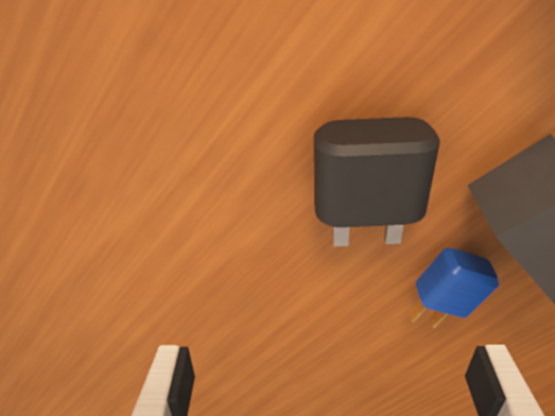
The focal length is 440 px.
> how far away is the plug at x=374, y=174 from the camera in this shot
Somewhere near 15.0 cm.
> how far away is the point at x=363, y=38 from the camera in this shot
Somewhere near 14.3 cm.
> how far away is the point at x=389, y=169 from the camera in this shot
Somewhere near 14.9 cm.
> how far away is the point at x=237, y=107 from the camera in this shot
Somewhere near 16.0 cm.
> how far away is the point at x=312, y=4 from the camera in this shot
Somewhere near 13.7 cm.
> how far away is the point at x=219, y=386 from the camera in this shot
Somewhere near 28.3 cm.
